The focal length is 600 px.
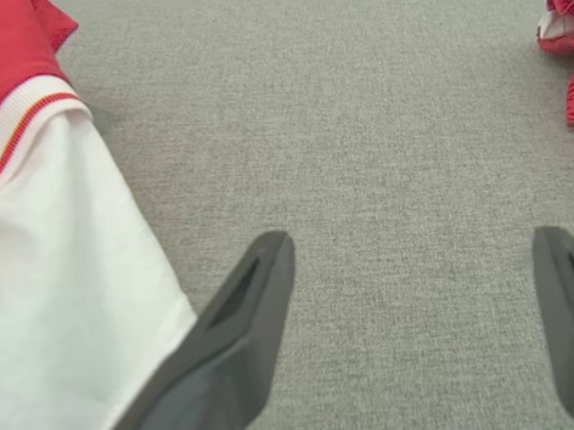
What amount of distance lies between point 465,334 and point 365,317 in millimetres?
33

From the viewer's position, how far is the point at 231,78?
310mm

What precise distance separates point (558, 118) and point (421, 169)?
3.03 inches

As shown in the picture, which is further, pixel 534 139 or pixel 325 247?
pixel 534 139

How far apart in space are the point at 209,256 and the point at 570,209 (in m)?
0.14

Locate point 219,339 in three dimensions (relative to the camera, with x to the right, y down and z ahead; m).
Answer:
(-0.009, 0.017, 0.085)

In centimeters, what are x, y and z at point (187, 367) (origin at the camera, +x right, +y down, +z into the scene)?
(-1.3, 2.0, 8.1)

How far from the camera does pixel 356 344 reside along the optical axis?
0.19 meters

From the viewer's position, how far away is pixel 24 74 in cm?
21.6

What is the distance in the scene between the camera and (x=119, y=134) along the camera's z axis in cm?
27.9

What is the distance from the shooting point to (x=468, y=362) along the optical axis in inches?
7.09

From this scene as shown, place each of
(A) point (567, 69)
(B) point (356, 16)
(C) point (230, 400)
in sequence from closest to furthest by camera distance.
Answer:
(C) point (230, 400), (A) point (567, 69), (B) point (356, 16)

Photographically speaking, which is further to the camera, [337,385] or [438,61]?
[438,61]

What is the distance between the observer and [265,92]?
29.6 centimetres

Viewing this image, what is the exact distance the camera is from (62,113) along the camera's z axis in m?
0.21

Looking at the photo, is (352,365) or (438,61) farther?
(438,61)

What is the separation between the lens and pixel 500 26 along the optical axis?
0.34 meters

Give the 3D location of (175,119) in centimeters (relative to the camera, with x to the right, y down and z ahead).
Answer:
(-5.0, -4.4, 28.5)

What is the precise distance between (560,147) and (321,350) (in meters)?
0.14

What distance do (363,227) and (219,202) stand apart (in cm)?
5.8

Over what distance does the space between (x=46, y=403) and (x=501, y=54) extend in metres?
0.27

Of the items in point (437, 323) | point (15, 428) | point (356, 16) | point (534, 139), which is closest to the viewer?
point (15, 428)

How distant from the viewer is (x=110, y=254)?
19.9 cm
